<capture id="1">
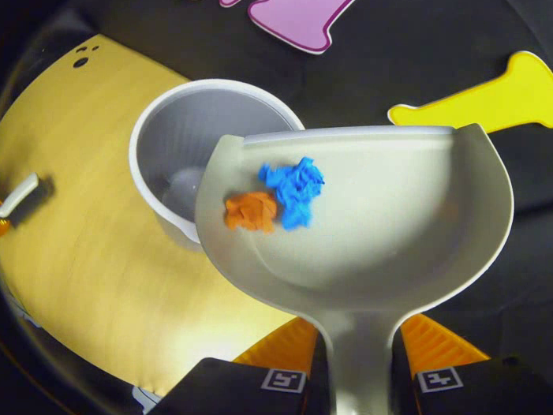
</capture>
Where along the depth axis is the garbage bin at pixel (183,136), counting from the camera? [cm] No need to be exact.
about 37 cm

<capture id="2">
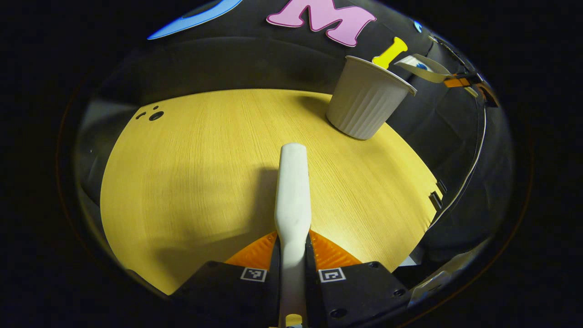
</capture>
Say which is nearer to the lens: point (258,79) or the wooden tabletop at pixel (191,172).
the wooden tabletop at pixel (191,172)

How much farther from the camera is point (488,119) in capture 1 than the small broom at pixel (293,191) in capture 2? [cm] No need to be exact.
13 cm

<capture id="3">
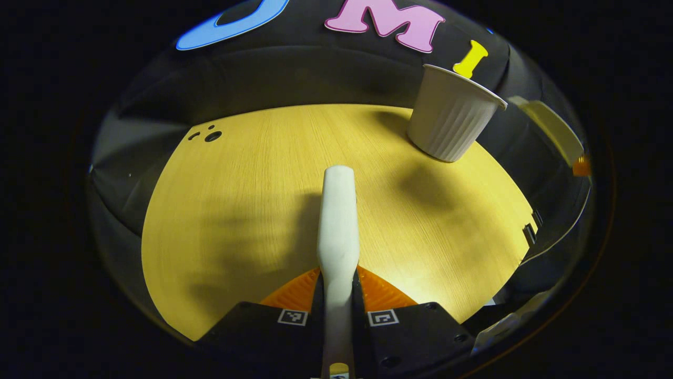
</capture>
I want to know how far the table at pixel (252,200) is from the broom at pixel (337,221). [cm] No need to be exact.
about 14 cm

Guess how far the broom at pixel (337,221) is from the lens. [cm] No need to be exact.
about 13 cm

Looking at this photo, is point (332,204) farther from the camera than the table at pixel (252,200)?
no

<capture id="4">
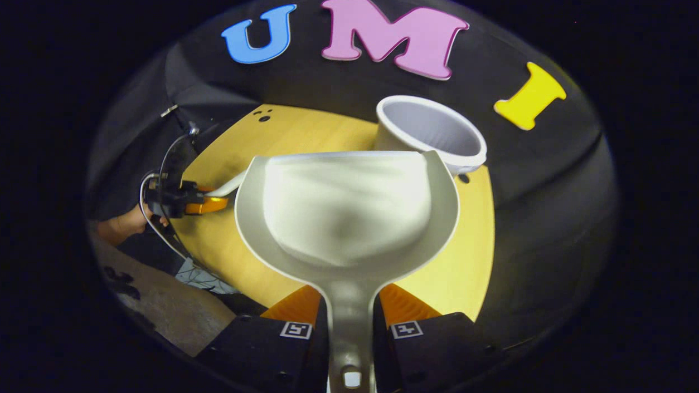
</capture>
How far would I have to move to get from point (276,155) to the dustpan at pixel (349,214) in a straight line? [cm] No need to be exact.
about 47 cm

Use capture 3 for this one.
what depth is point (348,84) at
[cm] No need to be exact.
about 34 cm

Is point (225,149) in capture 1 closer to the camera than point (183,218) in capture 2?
no

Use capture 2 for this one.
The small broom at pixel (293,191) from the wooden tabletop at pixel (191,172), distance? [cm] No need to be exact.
about 15 cm

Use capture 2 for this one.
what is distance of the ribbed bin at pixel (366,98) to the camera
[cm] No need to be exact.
about 22 cm

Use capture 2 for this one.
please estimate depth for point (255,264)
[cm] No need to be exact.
about 8 cm

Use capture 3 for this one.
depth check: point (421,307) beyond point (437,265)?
no

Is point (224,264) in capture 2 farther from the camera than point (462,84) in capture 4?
no

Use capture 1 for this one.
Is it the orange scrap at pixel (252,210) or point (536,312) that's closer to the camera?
the orange scrap at pixel (252,210)

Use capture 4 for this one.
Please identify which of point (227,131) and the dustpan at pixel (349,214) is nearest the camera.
the dustpan at pixel (349,214)

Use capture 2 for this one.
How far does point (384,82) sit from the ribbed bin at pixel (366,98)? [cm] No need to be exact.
about 5 cm

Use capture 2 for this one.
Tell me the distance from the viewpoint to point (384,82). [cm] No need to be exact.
about 17 cm

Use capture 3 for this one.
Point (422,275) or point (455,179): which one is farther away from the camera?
point (455,179)

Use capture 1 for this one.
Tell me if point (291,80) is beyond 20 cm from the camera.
yes

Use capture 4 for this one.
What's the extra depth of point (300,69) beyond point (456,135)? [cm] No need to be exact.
about 10 cm

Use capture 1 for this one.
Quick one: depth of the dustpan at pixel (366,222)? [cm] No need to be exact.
about 17 cm

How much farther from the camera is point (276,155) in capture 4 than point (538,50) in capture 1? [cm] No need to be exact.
42 cm

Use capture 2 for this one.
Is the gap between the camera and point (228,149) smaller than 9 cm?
no

